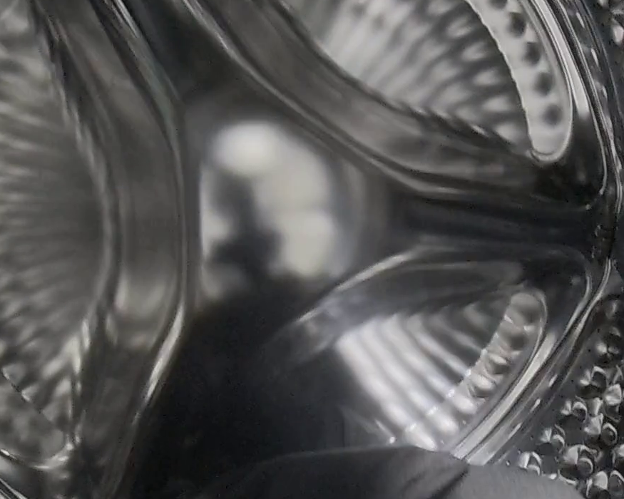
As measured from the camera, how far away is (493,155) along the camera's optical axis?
0.204m

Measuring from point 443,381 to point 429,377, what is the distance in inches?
0.52

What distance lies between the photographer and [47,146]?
0.143 meters

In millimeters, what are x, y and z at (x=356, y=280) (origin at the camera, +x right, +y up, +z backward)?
(21, -14, -175)

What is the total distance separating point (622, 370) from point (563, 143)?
164mm

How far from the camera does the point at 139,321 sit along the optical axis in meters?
0.157

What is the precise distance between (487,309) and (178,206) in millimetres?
196

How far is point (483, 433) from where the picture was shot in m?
0.241

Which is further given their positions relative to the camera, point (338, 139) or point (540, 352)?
point (540, 352)

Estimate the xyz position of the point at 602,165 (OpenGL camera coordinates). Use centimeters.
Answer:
(21.0, 7.2, -23.2)

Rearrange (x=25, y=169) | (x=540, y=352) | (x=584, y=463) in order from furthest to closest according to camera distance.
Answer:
(x=540, y=352)
(x=584, y=463)
(x=25, y=169)

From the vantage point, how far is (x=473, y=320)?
227mm

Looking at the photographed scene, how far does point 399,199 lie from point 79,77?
0.152 metres

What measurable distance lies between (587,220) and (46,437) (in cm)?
37.8

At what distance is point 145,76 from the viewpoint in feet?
0.467

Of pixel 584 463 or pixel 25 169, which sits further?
pixel 584 463

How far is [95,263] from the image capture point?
15.2cm

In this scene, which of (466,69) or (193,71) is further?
(466,69)

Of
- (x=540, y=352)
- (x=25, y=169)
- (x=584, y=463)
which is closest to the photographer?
(x=25, y=169)

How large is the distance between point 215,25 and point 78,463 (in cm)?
23.1

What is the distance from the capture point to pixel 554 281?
0.789 ft

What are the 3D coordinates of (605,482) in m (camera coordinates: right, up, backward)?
(0.197, -0.142, -0.169)

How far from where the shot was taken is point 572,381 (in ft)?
0.747
